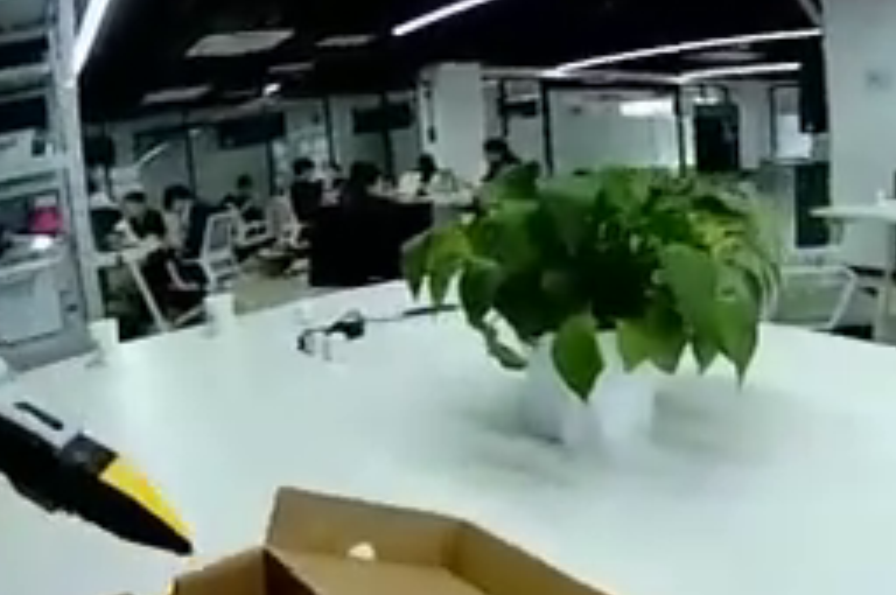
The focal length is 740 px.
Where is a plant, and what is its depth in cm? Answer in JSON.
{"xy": [656, 260], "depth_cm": 66.1}
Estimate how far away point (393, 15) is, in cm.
560.5
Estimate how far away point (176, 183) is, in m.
5.989
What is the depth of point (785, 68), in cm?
542.0
